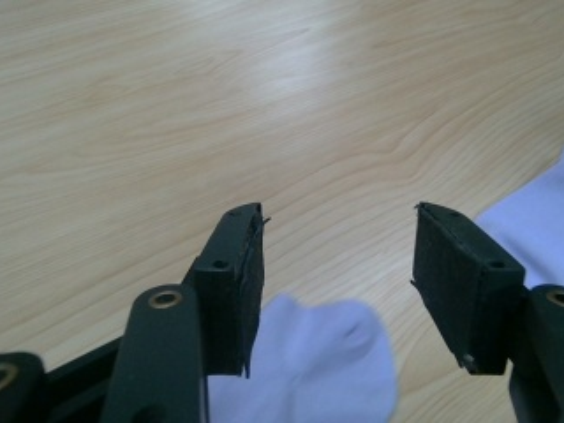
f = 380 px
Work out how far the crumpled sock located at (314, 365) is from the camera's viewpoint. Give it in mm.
Estimated at 183 mm.
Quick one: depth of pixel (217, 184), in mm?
It's roughly 253 mm from the lens.
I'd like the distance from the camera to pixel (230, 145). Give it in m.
That's 0.272 m.
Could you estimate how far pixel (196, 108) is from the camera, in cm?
Its depth is about 29.4 cm.
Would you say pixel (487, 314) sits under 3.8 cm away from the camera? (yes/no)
No.
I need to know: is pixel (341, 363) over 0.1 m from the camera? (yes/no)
Yes.
